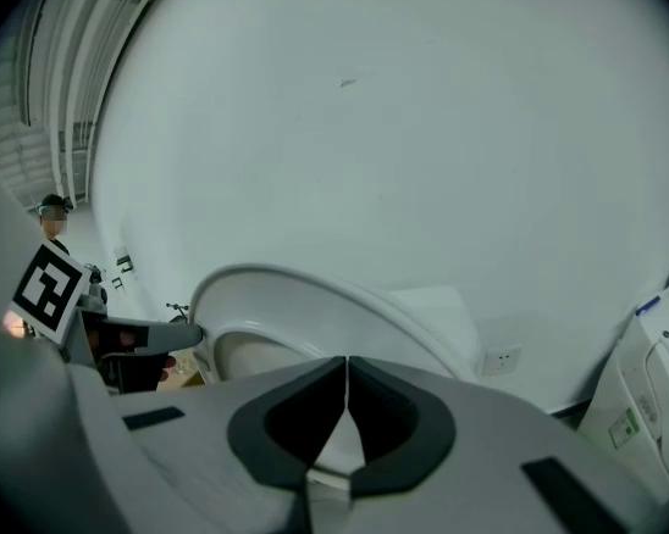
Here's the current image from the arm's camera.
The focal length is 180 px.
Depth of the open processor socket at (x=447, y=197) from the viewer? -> I don't see any open processor socket in this image.
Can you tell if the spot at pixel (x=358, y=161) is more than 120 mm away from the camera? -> yes
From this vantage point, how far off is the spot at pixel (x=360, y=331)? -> 108 mm
